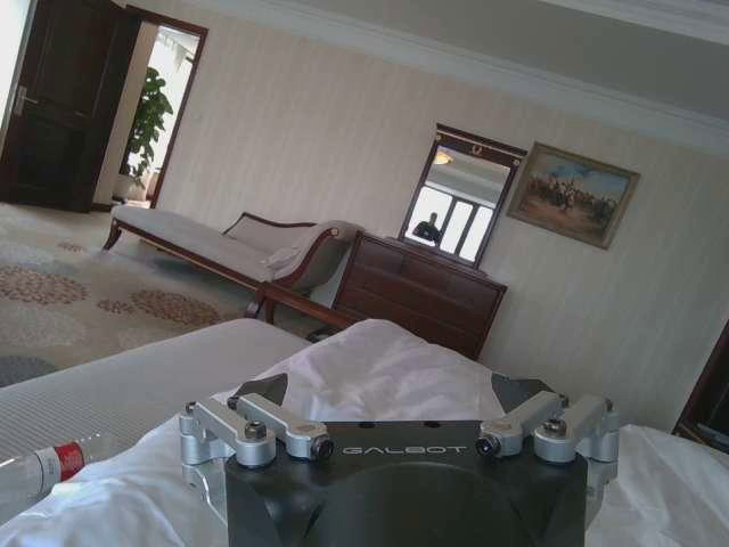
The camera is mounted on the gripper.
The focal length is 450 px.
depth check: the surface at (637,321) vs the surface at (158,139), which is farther the surface at (158,139)
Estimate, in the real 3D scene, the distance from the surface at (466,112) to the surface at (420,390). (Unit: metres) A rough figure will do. 2.9 meters
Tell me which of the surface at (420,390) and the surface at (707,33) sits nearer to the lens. the surface at (420,390)
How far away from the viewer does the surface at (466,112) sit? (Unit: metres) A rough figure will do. 3.5 meters
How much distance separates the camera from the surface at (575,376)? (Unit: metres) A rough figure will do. 3.5 meters
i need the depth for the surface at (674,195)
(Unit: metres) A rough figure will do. 3.2 meters
